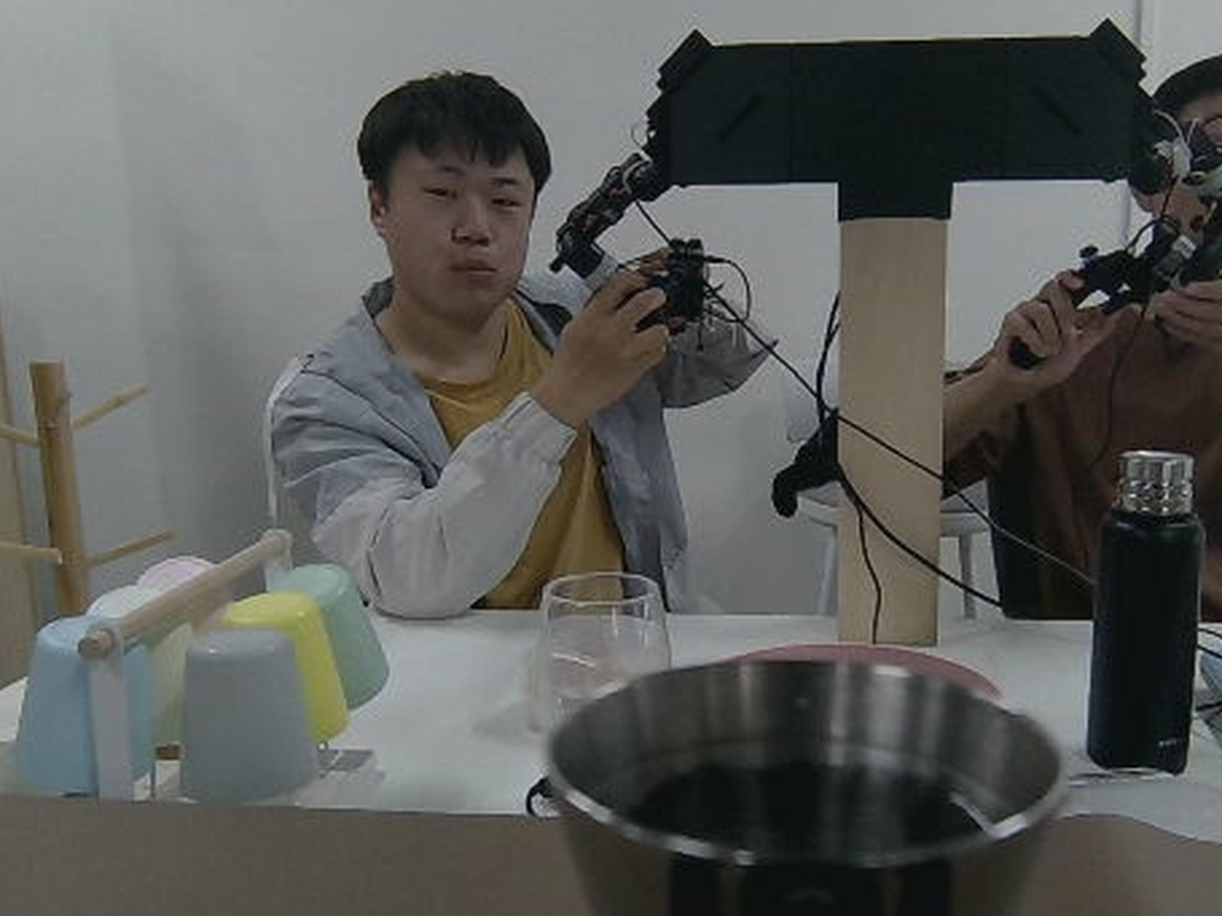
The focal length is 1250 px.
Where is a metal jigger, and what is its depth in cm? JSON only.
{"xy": [906, 793], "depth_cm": 16.6}
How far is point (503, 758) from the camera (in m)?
0.918
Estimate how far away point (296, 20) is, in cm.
235.6
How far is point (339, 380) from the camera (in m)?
1.343
